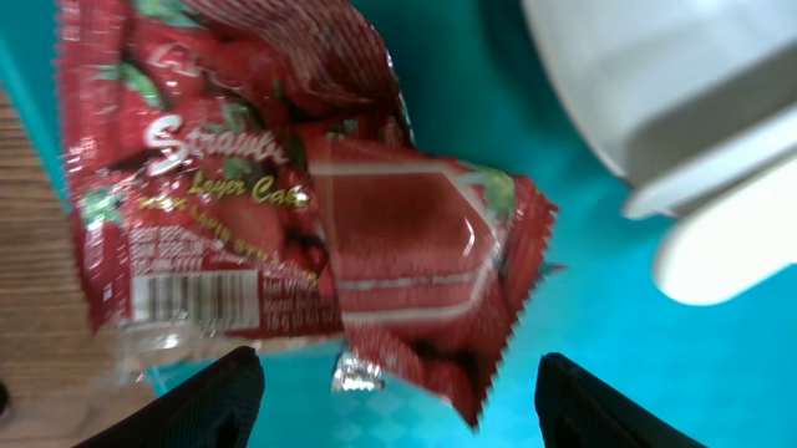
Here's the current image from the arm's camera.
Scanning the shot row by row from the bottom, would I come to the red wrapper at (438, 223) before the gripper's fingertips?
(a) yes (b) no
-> b
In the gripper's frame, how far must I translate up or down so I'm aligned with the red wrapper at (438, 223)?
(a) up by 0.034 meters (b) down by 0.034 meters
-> a
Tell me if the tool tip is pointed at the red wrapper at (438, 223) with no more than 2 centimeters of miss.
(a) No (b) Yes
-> a
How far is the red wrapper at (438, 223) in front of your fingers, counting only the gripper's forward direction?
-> 0.009 meters.
